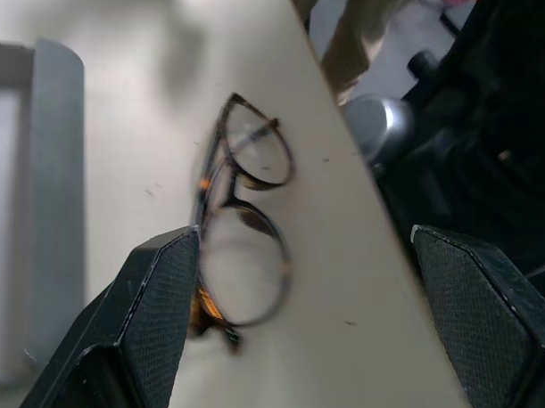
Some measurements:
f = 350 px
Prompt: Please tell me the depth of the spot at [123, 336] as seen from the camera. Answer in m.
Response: ~0.059 m

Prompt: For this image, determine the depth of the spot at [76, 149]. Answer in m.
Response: ~0.157 m

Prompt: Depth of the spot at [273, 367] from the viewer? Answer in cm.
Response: ~14.5 cm

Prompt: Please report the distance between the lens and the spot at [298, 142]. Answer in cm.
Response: ~20.5 cm

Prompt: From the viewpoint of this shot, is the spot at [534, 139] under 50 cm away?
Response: Yes

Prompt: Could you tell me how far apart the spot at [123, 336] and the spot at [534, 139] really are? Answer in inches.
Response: ~10.2 in

